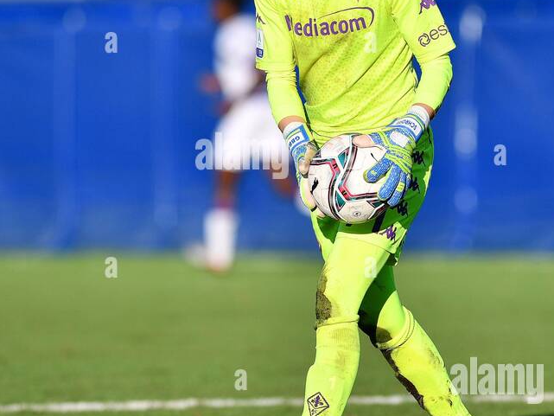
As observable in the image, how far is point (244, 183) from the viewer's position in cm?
1728

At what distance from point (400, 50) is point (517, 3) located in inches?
420

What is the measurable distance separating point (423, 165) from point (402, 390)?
10.4ft

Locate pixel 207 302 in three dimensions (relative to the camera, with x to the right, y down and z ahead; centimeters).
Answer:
(-51, 69, 1325)

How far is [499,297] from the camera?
1342 centimetres

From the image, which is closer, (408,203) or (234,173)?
(408,203)

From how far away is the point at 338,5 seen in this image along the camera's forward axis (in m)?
6.23

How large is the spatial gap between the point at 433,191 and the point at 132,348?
6.47m

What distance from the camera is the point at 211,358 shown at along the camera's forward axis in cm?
1034

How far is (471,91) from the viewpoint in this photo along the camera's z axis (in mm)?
16688

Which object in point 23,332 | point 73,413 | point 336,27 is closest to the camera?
point 336,27

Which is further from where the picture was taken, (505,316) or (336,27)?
(505,316)

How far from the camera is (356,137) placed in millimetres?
6189

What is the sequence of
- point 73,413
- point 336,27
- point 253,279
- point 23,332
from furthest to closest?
point 253,279
point 23,332
point 73,413
point 336,27

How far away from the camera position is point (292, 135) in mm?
6227

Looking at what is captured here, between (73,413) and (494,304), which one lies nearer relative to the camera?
(73,413)

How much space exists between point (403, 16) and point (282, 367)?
413cm

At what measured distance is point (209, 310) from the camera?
12.7 m

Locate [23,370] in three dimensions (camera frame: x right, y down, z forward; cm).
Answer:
(-138, 89, 983)

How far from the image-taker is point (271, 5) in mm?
6364

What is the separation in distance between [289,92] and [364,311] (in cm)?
82

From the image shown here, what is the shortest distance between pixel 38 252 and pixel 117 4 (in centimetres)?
252

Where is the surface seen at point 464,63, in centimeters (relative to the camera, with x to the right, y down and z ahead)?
(173, -133, 1668)
